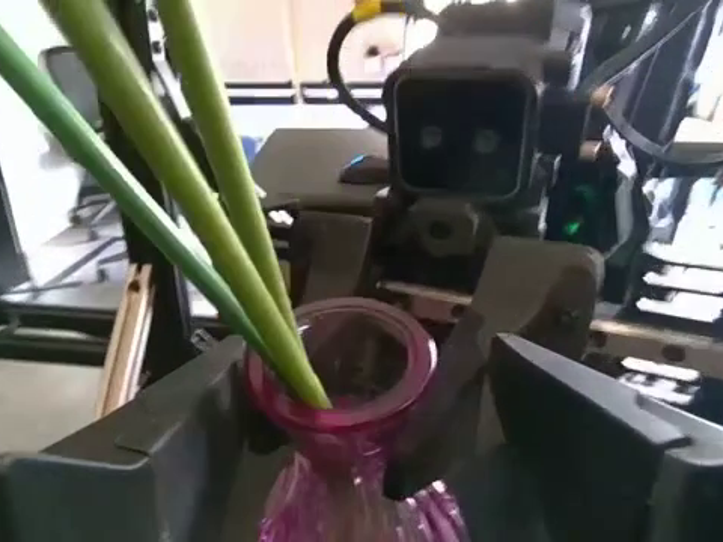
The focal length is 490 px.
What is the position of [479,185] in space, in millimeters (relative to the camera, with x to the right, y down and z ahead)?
(38, -27, 160)

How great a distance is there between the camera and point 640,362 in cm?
15.4

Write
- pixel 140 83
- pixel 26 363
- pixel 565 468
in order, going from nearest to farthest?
pixel 140 83 → pixel 565 468 → pixel 26 363

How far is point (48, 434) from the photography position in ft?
1.149

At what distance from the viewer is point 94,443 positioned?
0.192 ft

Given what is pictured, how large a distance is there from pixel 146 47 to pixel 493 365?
0.328m

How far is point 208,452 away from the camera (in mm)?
76

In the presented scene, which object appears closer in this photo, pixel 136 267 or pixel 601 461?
pixel 601 461

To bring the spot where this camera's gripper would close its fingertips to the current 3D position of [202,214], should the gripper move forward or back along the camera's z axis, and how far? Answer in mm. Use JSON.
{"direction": "back", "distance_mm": 38}

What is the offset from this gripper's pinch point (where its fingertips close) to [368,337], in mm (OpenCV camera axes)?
(-3, -3, 6)

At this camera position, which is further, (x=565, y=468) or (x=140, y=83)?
(x=565, y=468)

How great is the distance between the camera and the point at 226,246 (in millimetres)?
75

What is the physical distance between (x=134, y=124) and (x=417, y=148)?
0.113 meters

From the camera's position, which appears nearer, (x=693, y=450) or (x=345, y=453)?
(x=693, y=450)

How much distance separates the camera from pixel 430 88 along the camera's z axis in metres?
0.150

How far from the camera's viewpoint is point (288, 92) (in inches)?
102.38

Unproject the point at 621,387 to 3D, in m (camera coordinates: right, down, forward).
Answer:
(0.042, 0.019, 0.080)

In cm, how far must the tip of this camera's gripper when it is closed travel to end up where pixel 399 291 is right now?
5.0

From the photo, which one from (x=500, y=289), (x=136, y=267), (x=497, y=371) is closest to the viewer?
(x=497, y=371)

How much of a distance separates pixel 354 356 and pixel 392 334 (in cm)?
1.0

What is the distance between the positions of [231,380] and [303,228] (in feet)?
0.263

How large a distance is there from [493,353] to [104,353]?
42.2 centimetres

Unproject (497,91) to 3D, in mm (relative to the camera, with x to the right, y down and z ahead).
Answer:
(40, -53, 145)

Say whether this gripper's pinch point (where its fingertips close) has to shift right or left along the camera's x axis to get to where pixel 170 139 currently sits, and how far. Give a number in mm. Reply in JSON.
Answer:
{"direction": "left", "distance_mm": 30}

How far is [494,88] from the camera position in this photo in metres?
0.145

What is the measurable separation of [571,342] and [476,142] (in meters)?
0.066

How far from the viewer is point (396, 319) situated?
0.378 feet
